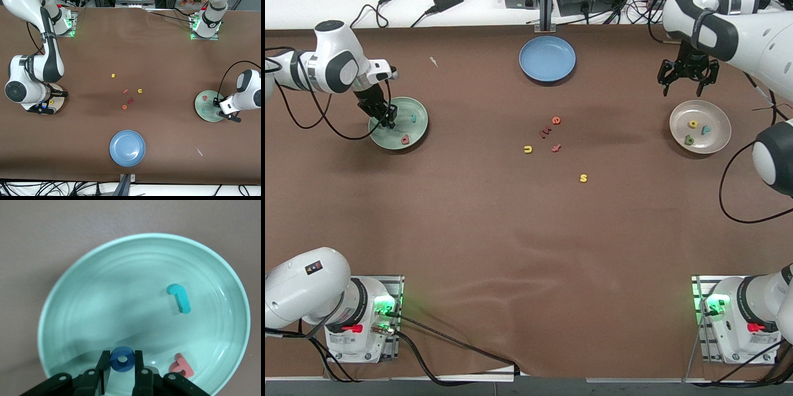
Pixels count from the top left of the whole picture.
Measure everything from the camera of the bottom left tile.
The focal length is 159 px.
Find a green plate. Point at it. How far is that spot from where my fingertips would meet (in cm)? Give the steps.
Where the fingertips would meet: at (121, 359), depth ~ 16.4 cm
Green plate: at (81, 302), depth ~ 14.6 cm
Ahead = object depth - fingertip depth = 14.6 - 16.4 = -1.8 cm
Right of the fingertips ~ -3.6 cm
Down from the fingertips ~ -6.0 cm
Distance = sqrt(ahead**2 + right**2 + down**2) = sqrt((-1.8)**2 + (-3.6)**2 + (-6.0)**2) = 7.2 cm
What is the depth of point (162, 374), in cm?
18.2
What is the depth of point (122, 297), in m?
0.153
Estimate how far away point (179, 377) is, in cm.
10.8
